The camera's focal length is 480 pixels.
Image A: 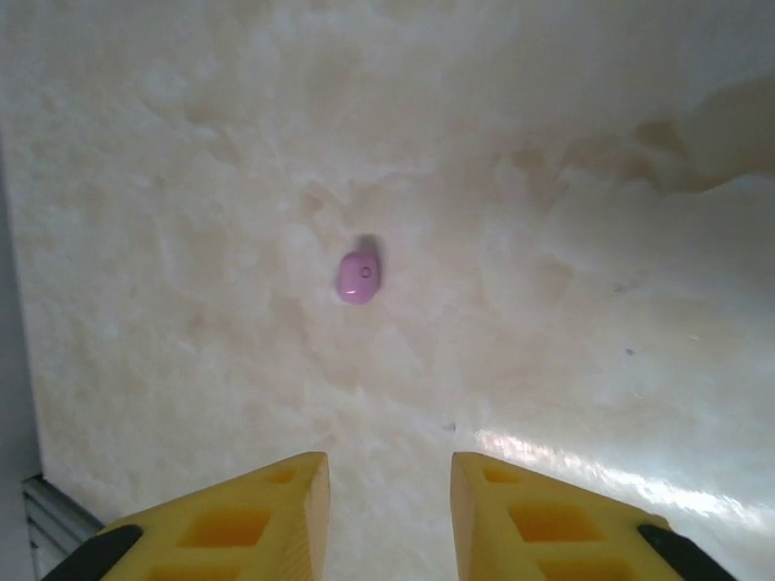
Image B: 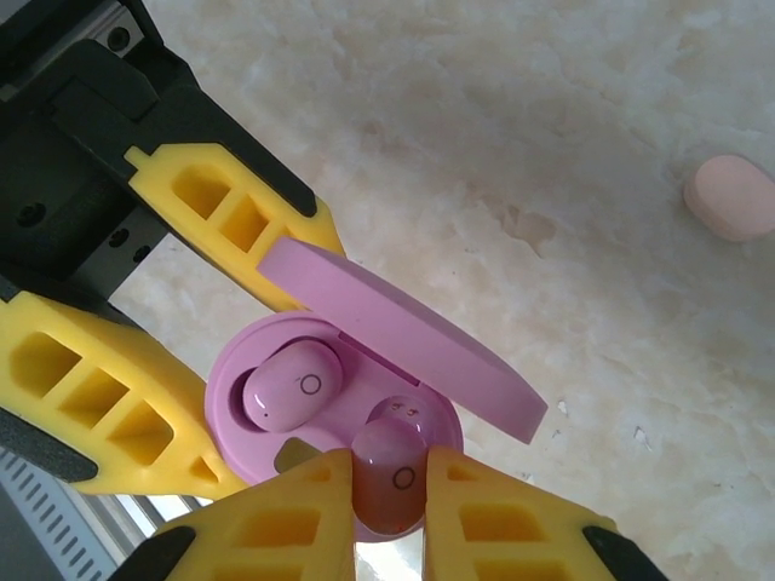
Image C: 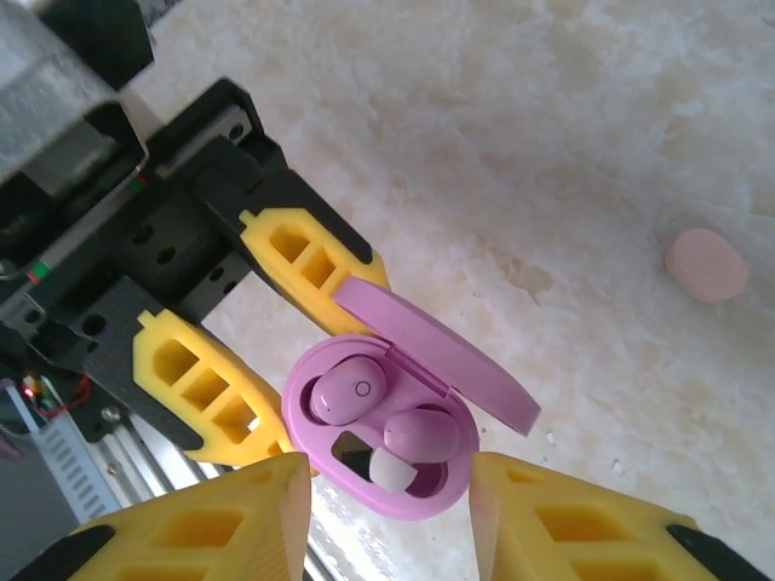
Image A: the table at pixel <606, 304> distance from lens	14.6 cm
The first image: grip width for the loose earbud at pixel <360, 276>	1.6 cm
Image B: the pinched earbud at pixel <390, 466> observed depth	8.5 cm
